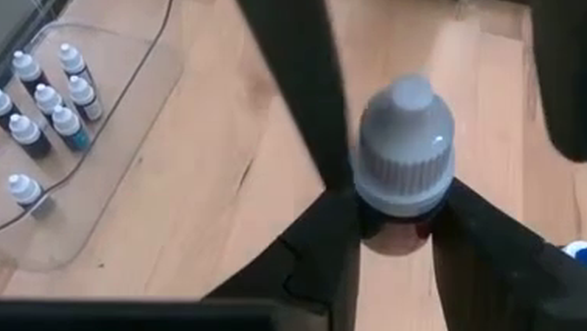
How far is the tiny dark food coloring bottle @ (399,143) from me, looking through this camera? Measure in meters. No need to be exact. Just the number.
0.08
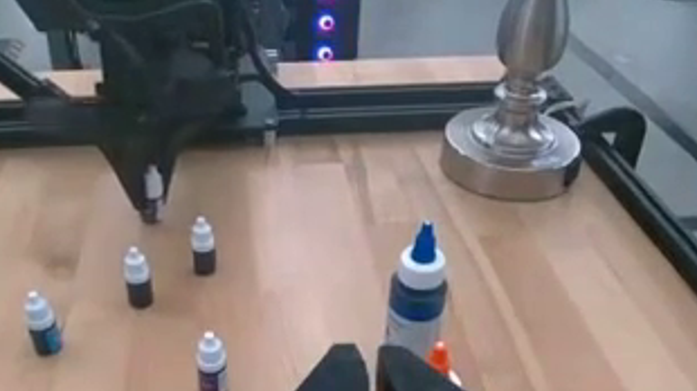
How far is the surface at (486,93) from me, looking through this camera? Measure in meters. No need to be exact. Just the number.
0.83
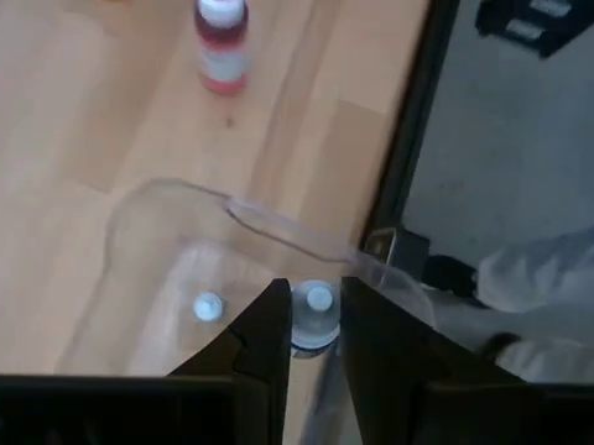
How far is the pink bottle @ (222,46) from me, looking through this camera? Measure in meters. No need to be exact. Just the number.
0.26
